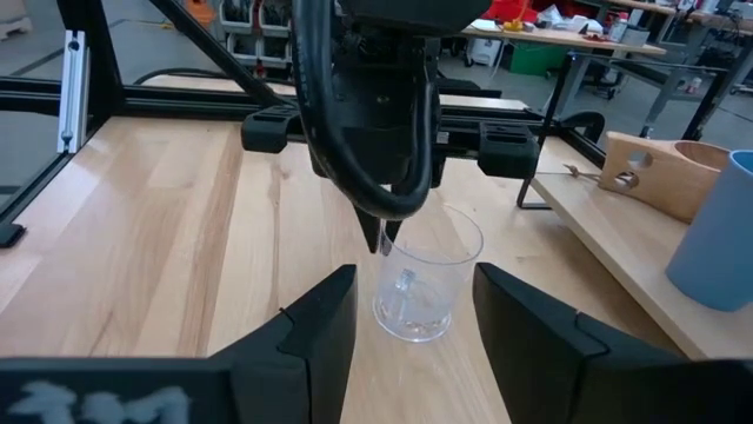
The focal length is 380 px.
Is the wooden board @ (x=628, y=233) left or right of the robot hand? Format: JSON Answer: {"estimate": "right"}
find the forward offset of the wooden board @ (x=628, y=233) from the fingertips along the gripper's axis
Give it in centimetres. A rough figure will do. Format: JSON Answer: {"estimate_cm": 24}
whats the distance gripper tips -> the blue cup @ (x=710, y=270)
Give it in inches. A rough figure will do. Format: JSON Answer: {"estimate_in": 12}
